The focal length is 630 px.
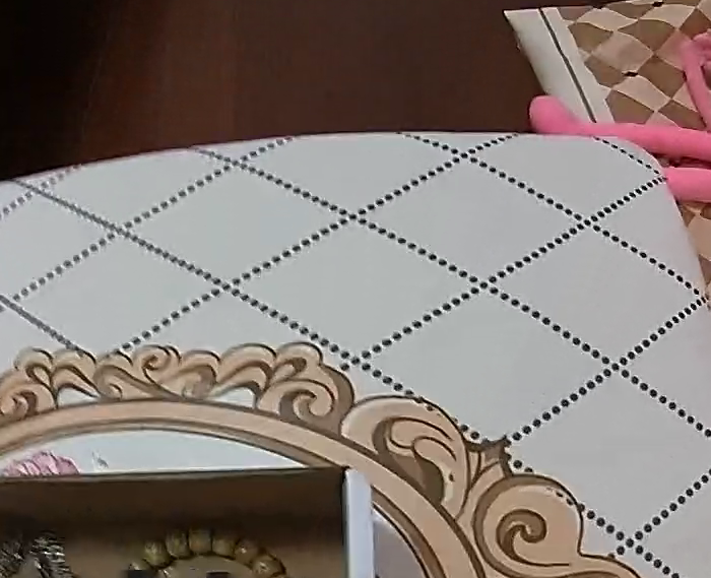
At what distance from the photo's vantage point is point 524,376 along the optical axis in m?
0.238

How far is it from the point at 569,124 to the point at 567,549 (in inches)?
18.73

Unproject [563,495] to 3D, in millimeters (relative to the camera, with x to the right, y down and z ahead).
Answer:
(80, 70, 215)

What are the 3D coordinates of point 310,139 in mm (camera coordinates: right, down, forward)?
(-19, -73, 302)

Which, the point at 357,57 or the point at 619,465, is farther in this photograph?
the point at 357,57

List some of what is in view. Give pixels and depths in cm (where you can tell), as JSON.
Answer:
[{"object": "wooden bead bracelet", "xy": [261, 560]}, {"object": "table", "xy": [383, 270], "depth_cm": 26.3}]

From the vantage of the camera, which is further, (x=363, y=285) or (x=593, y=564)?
(x=363, y=285)

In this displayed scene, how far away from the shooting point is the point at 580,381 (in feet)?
0.778

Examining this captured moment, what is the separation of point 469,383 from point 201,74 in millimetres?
917

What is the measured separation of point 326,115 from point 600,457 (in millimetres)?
801

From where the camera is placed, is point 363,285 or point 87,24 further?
point 87,24

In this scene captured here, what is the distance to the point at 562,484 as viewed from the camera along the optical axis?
217 mm

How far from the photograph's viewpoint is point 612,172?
28.8cm

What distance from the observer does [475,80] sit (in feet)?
3.215

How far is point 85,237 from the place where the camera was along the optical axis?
0.919 feet

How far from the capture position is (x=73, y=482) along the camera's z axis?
0.151 meters

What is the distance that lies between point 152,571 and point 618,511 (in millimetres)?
176

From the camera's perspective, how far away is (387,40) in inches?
40.64
